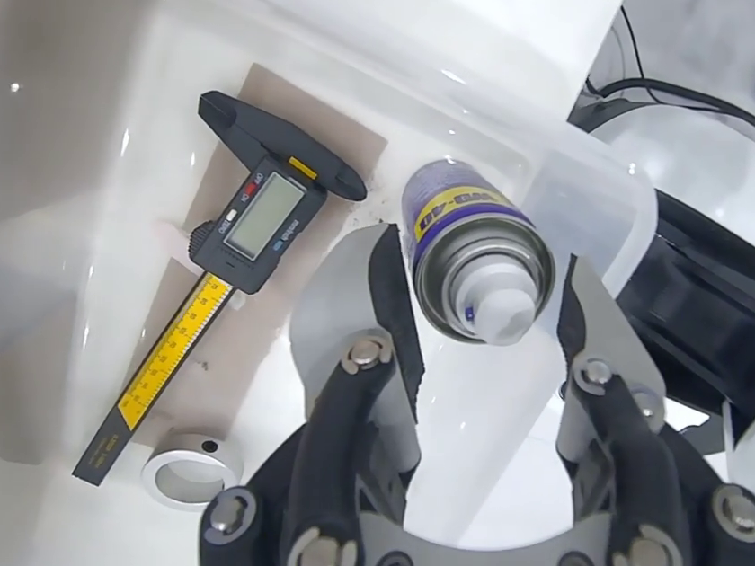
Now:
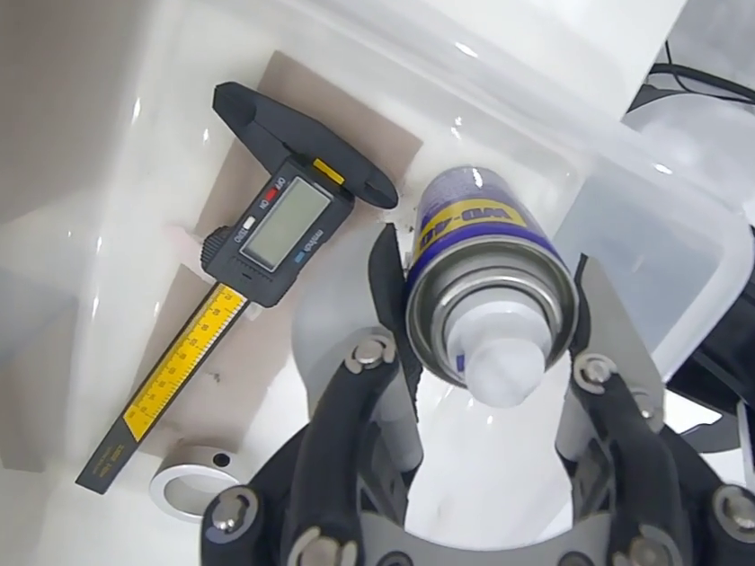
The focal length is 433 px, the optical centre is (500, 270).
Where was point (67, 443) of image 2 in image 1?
[64, 435]
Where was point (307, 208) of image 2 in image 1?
[284, 201]
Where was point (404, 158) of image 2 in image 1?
[371, 155]
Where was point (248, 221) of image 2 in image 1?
[230, 213]
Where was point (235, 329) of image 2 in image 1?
[222, 317]
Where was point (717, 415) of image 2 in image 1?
[704, 416]
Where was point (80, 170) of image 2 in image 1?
[80, 173]
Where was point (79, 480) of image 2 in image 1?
[75, 471]
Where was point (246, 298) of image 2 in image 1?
[231, 286]
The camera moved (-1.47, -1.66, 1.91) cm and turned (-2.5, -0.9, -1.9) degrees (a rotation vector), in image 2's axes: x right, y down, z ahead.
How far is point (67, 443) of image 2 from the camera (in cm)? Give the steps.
Match in image 1: (64, 435)
Lens distortion: too large to triangulate
Depth ~ 20.7 cm
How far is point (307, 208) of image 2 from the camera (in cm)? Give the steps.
Match in image 1: (284, 201)
Lens distortion: small
Corrected for the turn = (284, 201) rotated by (2.5, 0.9, 1.9) degrees = (293, 175)
Parallax in y = 175 - 208 = -33 px
Pixels from centre = 175 - 270 = -95 px
Depth = (focal length * move down - pixels from centre * move ahead) / parallax = (433 * (-1.66) - (-95) * 1.91) / (-33) = (-718.78 - (-181.45)) / (-33) = -537.33 / (-33) = 16.3 cm
